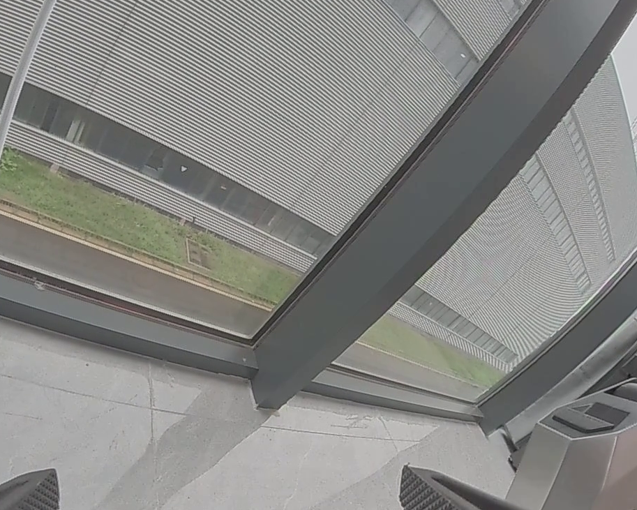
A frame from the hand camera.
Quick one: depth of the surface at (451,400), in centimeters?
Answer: 146.7
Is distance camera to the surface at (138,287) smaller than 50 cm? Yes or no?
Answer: no
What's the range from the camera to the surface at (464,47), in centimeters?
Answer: 63.0
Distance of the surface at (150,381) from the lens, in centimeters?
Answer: 59.0
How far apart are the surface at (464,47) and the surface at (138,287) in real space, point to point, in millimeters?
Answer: 759
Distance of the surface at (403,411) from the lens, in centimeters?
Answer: 119.7
